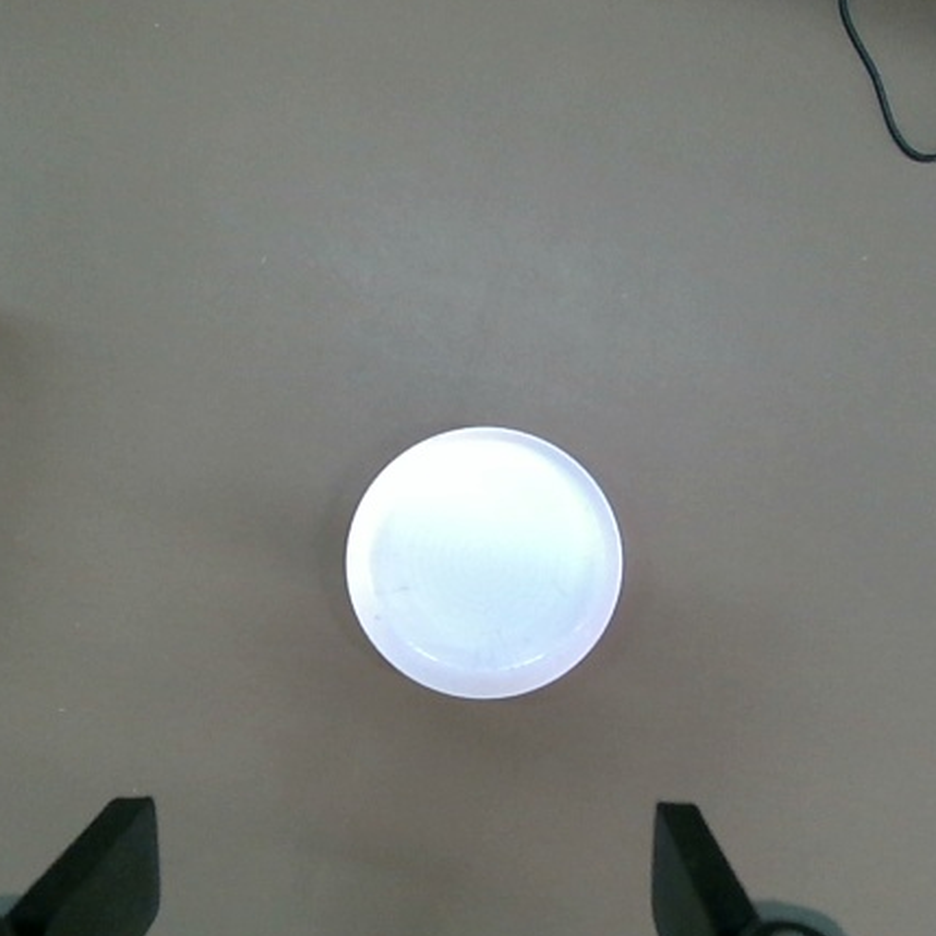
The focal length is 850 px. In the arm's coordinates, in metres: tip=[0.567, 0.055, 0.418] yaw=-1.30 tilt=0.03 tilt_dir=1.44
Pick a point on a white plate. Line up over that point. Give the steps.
White plate: pixel (481, 561)
Where the gripper would land: (463, 539)
Gap right in the picture ≈ 0.012 m
Gap up in the picture ≈ -0.016 m
Picture right, in the arm's axes = (cos(yaw), sin(yaw)) = (cos(-1.30), sin(-1.30)) = (0.267, -0.964)
Picture up, in the arm's axes = (-sin(yaw), cos(yaw)) = (0.964, 0.267)
Move = gap right × picture right + gap up × picture up = 0.012 × (0.267, -0.964) + (-0.016) × (0.964, 0.267) = (-0.012, -0.016) m
Target = tip + move = (0.567, 0.055) + (-0.012, -0.016) = (0.555, 0.039) m
Length of the move = √((-0.012)² + (-0.016)²) = 0.02000 m
Lined up before moving (within 0.02 m)? 0.02000 ≥ 0.02, so no
